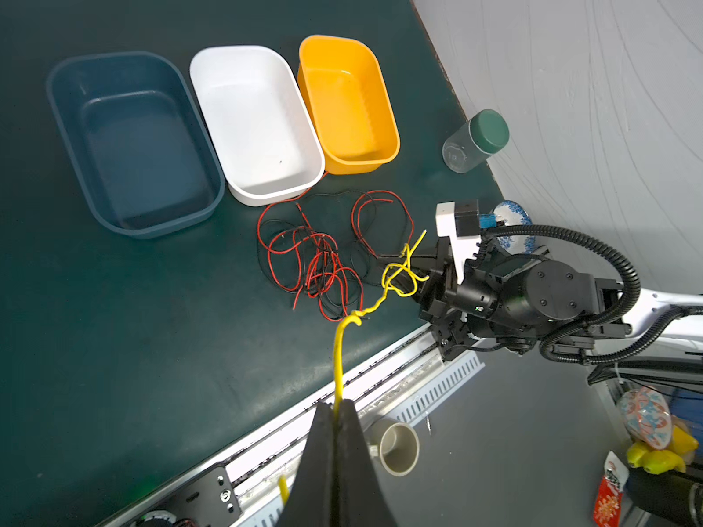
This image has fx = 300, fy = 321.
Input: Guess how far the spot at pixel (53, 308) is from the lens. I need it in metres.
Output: 0.355 metres
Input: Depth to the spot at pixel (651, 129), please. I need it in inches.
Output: 21.3 inches
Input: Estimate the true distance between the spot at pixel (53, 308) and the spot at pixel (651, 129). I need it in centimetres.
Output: 95.6 centimetres
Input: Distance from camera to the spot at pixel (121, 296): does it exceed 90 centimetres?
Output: No
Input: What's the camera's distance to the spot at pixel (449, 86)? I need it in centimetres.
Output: 74.7 centimetres
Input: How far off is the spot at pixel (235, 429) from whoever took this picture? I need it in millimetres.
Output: 418 millimetres
